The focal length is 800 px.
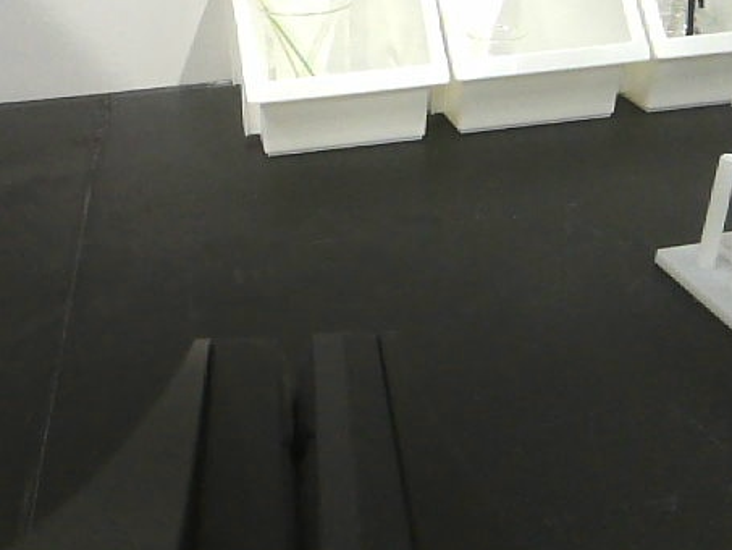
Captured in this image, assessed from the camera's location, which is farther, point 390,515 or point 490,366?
point 490,366

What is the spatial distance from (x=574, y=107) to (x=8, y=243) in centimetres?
44.5

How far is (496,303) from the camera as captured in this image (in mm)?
446

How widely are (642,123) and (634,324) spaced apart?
28.3 cm

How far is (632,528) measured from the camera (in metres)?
0.320

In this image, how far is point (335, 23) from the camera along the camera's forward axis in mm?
754

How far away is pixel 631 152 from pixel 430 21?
0.583 ft

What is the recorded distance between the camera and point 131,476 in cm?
8.3

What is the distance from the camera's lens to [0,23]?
71.0cm

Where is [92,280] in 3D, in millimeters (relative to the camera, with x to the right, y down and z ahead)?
(-165, 4, 470)

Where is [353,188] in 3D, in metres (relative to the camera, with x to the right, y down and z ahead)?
(-0.009, -0.062, 0.569)

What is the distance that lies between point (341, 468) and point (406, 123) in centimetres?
56.0

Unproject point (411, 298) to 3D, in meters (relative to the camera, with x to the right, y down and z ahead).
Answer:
(0.025, 0.013, 0.450)

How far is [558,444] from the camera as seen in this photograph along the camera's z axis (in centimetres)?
35.7

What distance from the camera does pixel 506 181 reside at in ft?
1.871

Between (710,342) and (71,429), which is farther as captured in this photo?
(710,342)

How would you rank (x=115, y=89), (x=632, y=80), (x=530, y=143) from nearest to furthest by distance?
(x=530, y=143), (x=632, y=80), (x=115, y=89)

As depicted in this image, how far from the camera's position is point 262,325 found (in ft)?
1.412

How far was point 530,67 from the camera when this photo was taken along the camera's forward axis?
1.990 ft

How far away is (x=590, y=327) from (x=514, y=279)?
5.6cm

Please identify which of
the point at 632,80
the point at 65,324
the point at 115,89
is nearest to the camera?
the point at 65,324

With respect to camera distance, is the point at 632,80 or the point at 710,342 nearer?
the point at 710,342
